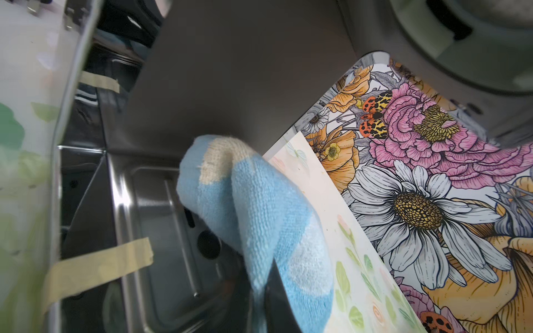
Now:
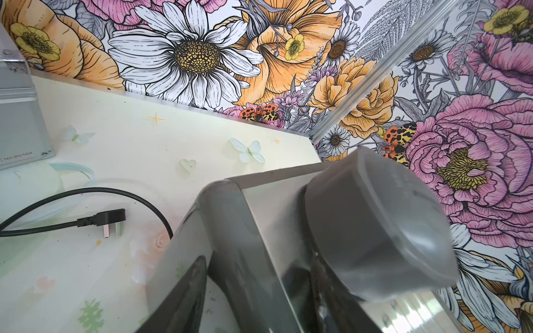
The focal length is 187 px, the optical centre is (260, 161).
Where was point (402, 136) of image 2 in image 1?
[380, 103]
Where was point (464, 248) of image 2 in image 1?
[446, 196]
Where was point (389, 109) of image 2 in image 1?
[367, 82]
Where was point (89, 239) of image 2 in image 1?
out of view
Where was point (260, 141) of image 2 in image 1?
hidden
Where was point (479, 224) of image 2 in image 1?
[457, 169]
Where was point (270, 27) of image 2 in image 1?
out of view
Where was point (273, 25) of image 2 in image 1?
out of view
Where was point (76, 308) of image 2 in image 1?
out of view
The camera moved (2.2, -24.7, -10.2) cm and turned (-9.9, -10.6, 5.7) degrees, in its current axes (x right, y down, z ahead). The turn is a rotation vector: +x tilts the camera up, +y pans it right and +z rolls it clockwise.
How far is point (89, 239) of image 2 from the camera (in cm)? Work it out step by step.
Match in image 1: out of view, so can't triangulate
Depth by eye ≈ 26.7 cm
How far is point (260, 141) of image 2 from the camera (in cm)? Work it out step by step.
Match in image 1: hidden, so can't triangulate
Depth by eye ≈ 62.1 cm
